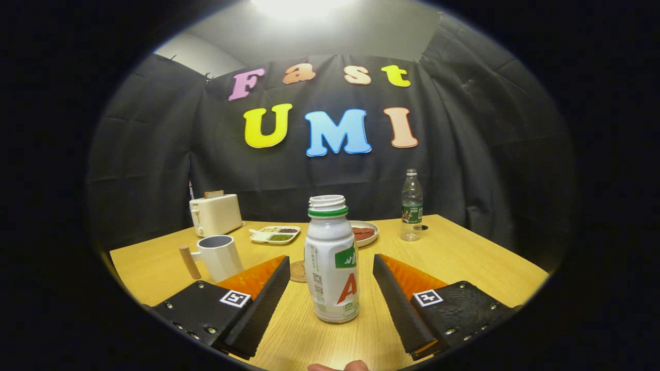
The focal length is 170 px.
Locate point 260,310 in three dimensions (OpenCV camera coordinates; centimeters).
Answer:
(-4.0, 7.5, 6.4)

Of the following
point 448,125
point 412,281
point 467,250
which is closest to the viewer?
point 412,281

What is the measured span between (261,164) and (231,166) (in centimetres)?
19.7

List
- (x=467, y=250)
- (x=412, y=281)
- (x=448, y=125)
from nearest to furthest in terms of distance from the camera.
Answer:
(x=412, y=281), (x=467, y=250), (x=448, y=125)

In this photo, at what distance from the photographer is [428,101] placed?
30.20 inches

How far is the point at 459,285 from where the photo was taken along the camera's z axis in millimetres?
63

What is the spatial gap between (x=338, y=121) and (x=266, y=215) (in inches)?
26.45

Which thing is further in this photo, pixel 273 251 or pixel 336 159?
pixel 336 159

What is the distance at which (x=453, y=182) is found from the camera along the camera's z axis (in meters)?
0.748

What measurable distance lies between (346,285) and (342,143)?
2.539ft

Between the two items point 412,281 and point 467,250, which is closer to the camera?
point 412,281

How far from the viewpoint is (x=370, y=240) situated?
0.433 meters

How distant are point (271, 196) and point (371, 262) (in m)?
0.651

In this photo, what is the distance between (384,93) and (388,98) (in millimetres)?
46

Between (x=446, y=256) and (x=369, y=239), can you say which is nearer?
(x=446, y=256)

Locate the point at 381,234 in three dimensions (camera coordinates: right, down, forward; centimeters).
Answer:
(15.7, 15.5, 51.1)

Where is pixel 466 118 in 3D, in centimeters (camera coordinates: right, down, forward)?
(77.7, -48.7, 65.4)

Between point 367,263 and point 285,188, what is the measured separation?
61.5cm

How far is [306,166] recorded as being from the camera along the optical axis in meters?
0.822

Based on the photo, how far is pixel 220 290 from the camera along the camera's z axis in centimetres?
6.3

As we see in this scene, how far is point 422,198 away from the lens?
0.423m

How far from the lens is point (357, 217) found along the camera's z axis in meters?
0.835

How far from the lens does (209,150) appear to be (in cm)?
79.7
